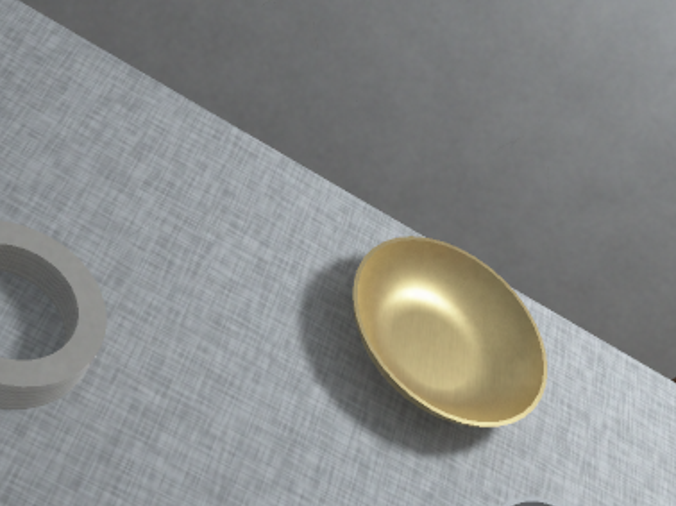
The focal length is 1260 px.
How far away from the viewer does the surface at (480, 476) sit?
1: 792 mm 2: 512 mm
1: 792 mm
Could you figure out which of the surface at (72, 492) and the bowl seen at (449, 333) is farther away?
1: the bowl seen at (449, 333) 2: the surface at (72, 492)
1: the bowl seen at (449, 333)
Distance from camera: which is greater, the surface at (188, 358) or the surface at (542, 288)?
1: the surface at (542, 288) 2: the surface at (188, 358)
1: the surface at (542, 288)
